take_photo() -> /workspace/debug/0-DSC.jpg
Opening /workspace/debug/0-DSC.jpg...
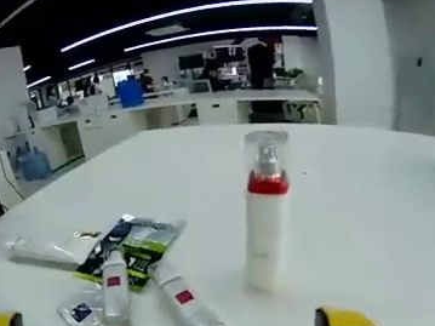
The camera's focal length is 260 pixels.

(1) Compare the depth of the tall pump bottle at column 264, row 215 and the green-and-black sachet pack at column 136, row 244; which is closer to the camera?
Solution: The tall pump bottle sits closer.
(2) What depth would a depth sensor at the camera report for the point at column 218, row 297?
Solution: 9.7 in.
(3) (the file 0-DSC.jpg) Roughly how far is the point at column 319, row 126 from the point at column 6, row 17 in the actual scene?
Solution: roughly 168.3 in
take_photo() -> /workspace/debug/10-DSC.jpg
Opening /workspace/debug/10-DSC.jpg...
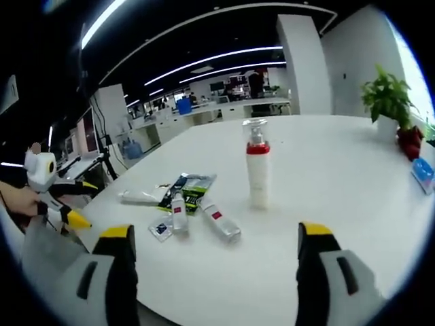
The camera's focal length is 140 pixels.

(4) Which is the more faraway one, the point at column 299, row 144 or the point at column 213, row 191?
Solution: The point at column 299, row 144 is more distant.
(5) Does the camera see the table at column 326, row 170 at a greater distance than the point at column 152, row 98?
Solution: No
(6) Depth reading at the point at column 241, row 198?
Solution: I'd estimate 11.8 in.
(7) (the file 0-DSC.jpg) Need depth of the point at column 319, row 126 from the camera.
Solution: 39.2 in or so.
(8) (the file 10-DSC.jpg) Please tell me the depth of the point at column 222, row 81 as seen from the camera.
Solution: Roughly 204.5 in from the viewpoint.
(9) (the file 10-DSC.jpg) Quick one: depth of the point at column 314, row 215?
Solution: The depth is 7.9 in.
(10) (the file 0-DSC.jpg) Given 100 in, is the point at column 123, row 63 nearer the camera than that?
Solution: No
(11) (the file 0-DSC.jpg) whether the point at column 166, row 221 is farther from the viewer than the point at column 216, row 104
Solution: No
